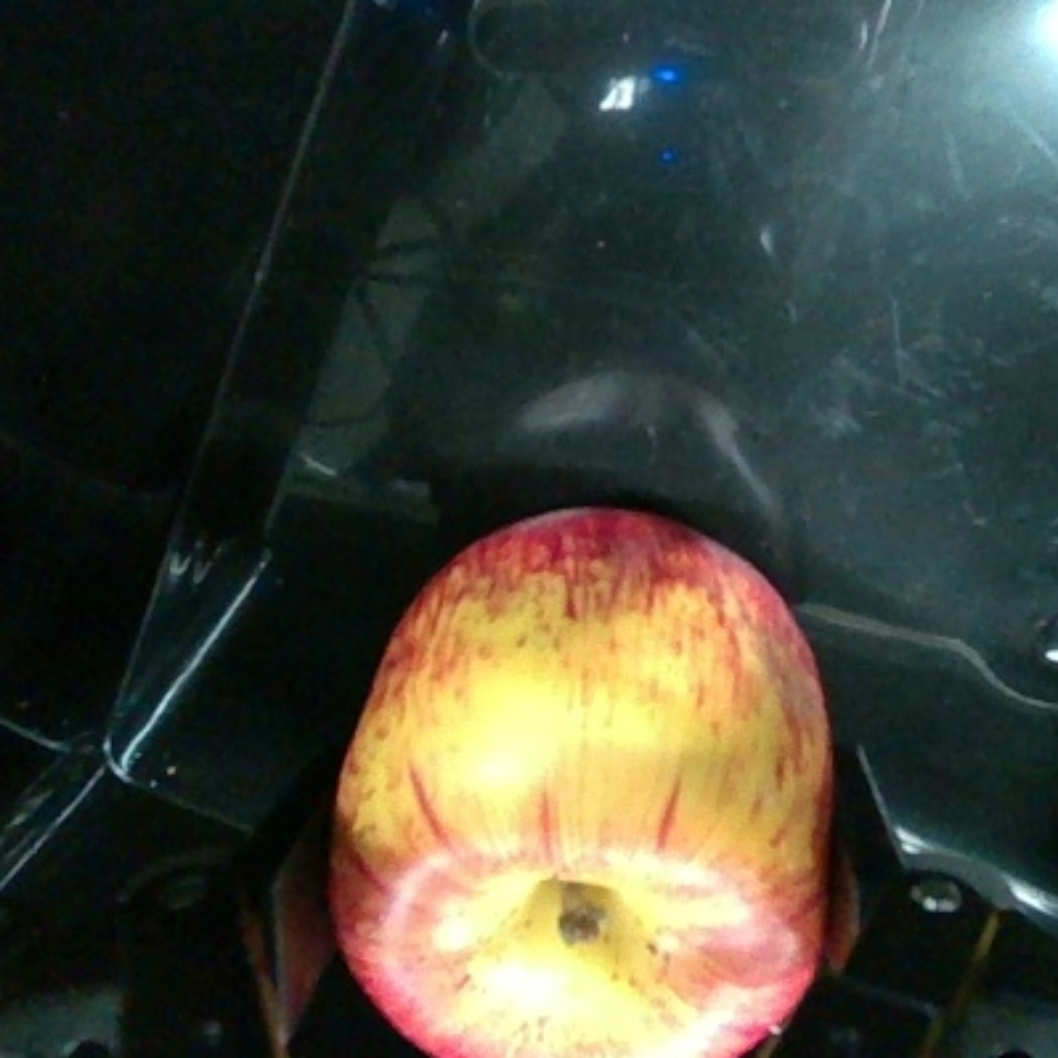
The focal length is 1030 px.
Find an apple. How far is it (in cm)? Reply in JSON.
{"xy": [587, 780], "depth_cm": 11.7}
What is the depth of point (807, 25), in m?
0.147
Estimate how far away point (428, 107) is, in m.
0.153
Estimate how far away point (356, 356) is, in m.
0.168
